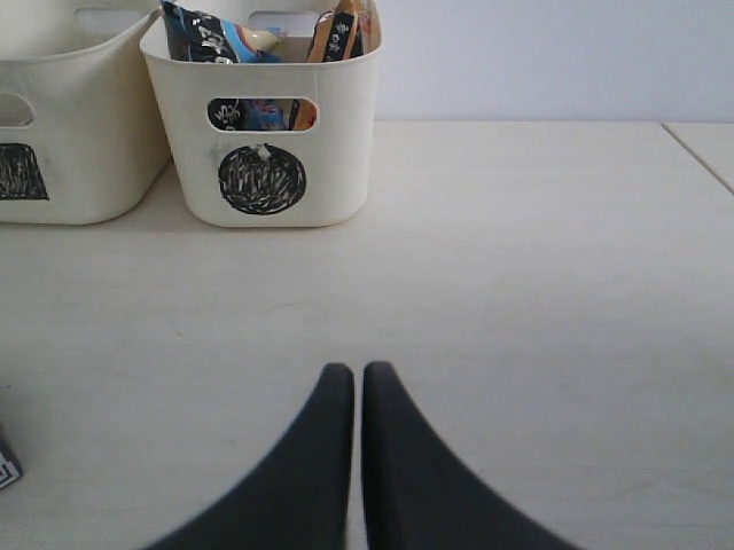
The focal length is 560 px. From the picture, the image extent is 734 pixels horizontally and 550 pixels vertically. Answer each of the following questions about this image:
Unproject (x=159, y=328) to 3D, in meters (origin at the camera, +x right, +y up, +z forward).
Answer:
(-0.137, -0.051, 0.380)

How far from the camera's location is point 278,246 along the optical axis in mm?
458

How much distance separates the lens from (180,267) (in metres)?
0.435

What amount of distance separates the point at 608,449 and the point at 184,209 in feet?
1.247

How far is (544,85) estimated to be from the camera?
0.643 m

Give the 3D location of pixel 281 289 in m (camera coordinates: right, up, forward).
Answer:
(-0.061, -0.027, 0.414)

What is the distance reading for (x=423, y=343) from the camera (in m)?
0.370

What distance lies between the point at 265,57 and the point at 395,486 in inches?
19.88

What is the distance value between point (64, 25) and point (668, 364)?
642 millimetres

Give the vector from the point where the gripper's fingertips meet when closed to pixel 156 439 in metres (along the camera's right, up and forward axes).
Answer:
(-0.113, -0.070, 0.189)

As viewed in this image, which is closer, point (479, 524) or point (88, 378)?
point (479, 524)

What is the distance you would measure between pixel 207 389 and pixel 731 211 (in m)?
0.469

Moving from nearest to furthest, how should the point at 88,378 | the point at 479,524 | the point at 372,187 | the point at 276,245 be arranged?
1. the point at 479,524
2. the point at 88,378
3. the point at 276,245
4. the point at 372,187

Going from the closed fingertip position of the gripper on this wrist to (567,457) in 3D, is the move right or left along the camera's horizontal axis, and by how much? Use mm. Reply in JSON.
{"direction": "right", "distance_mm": 108}

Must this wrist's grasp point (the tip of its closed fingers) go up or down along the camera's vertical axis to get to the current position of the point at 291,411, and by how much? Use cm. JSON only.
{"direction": "down", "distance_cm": 6.0}

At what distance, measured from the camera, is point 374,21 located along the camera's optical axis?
477mm

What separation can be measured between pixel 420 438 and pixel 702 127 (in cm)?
70.8

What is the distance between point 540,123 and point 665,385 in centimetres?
39.6

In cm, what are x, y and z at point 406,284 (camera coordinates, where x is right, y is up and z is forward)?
(3.1, -2.4, 41.9)

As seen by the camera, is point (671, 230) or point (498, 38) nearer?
point (671, 230)

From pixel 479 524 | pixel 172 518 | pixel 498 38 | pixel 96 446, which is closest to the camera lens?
pixel 479 524

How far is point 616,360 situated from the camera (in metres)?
0.360

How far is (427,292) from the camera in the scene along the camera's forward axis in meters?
0.412

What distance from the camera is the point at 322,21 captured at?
448mm

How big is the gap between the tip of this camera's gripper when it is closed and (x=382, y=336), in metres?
0.257

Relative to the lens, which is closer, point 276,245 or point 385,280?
point 385,280

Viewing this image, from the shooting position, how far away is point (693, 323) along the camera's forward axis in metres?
0.389
